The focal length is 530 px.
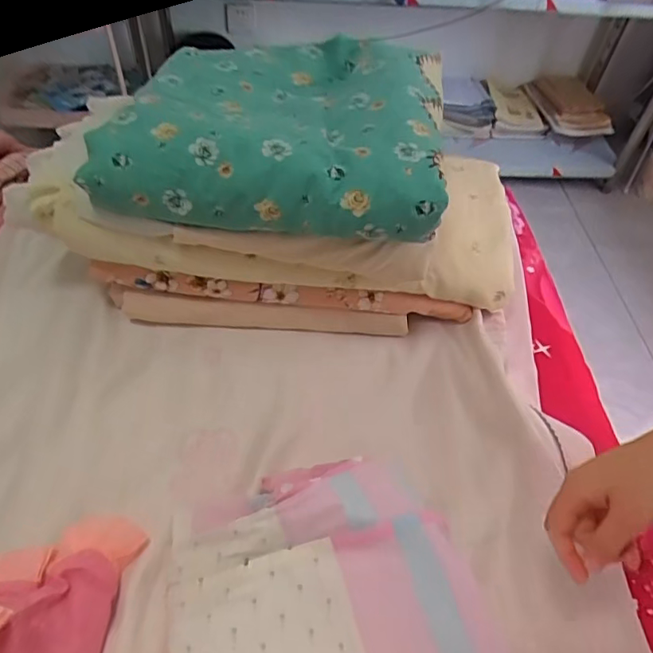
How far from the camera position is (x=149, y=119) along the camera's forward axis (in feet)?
1.83

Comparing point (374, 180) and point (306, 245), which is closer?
point (374, 180)

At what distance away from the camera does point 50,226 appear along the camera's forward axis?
620 millimetres

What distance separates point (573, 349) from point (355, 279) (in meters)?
0.33

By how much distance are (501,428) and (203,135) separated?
447 mm

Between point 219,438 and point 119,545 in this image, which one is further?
point 219,438

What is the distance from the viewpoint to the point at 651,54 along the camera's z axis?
81.92 inches

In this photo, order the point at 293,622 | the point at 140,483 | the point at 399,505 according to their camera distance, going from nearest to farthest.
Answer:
the point at 293,622
the point at 399,505
the point at 140,483

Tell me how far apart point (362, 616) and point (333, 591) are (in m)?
0.03

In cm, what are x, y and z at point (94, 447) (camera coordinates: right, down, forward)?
(-26.2, 13.6, 59.9)

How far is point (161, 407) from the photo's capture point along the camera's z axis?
626 mm

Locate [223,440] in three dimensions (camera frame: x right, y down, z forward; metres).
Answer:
(-0.118, 0.131, 0.607)

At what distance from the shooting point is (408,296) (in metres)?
0.69

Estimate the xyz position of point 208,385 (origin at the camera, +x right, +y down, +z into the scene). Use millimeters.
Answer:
(-144, 72, 644)

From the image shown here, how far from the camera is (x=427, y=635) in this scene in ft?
1.50

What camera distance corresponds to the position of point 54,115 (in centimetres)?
150.1

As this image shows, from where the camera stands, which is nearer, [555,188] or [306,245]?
[306,245]

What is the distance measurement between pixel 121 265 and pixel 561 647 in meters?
0.61

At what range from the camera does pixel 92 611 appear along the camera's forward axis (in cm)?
47.2

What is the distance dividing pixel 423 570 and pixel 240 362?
1.056 ft

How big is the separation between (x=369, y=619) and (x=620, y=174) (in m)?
2.01

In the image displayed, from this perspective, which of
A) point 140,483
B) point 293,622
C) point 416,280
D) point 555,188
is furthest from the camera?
point 555,188

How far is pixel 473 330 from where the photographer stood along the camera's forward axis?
2.266 feet
